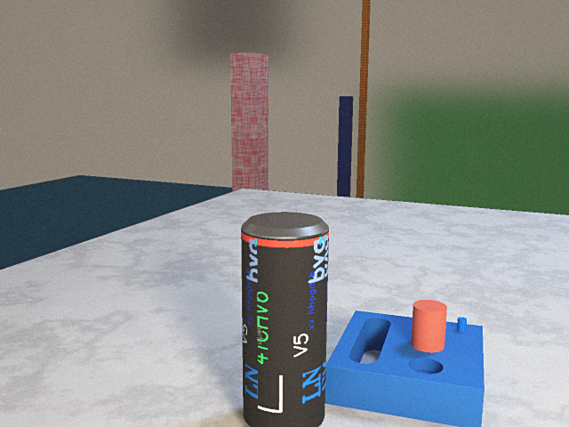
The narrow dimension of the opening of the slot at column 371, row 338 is 2cm.
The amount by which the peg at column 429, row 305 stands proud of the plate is 3cm.
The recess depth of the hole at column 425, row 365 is 1cm.
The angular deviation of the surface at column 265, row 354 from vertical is 0°.
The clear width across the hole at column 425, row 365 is 2cm.
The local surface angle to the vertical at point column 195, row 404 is 90°.
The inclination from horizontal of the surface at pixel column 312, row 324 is 90°.
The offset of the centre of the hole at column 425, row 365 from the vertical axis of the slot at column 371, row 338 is 5cm.
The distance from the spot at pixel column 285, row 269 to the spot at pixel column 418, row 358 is 14cm.
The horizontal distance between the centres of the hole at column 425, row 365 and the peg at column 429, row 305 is 3cm.
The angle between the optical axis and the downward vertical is 78°.
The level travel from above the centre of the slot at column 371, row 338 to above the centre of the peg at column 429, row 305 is 4cm.
